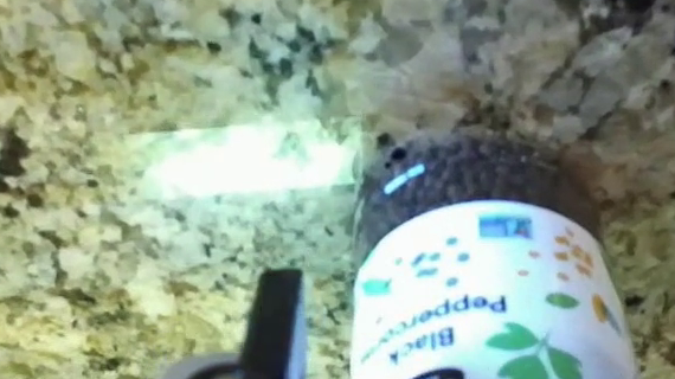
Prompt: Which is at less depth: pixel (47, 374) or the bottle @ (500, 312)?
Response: the bottle @ (500, 312)

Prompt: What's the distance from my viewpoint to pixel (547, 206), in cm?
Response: approx. 20.7cm

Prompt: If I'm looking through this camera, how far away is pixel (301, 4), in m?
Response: approx. 0.207m

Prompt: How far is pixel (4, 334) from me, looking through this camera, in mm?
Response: approx. 286mm

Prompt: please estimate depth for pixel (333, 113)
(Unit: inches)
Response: approx. 8.9in

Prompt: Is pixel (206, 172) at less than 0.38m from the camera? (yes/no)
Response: yes

